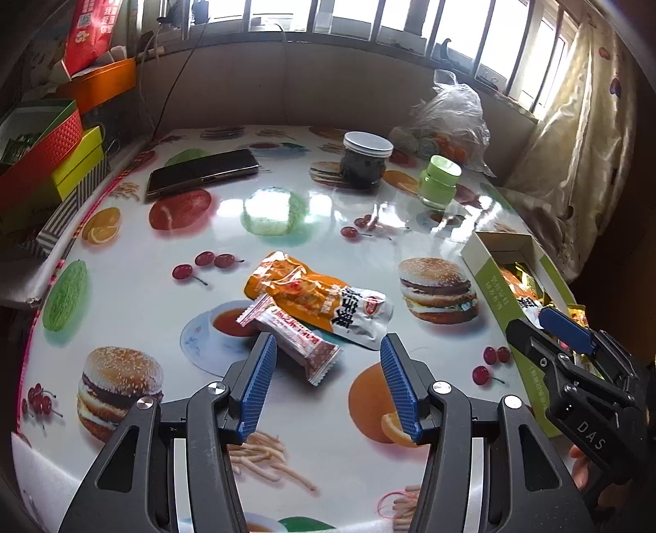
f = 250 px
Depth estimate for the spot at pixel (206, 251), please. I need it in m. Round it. 0.23m from the camera.
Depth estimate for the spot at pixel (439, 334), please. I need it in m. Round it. 0.20m from the camera.
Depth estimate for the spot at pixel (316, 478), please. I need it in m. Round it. 0.12m from the camera.
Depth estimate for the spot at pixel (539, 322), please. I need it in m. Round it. 0.18m from the camera.
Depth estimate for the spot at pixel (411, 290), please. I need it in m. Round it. 0.23m from the camera.
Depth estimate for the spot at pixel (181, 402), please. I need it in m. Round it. 0.07m from the camera.
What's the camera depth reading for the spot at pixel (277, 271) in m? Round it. 0.22m or so.
